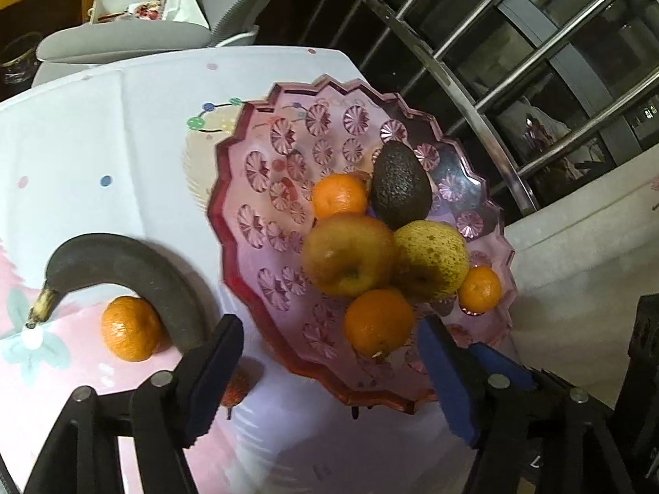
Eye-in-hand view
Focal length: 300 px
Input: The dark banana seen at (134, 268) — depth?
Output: 159 millimetres
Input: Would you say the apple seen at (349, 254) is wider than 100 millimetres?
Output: No
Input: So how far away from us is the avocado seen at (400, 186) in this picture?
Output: 242 millimetres
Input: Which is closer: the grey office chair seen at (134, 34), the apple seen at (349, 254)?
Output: The apple
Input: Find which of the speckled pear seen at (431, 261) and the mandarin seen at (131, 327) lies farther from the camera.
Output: The speckled pear
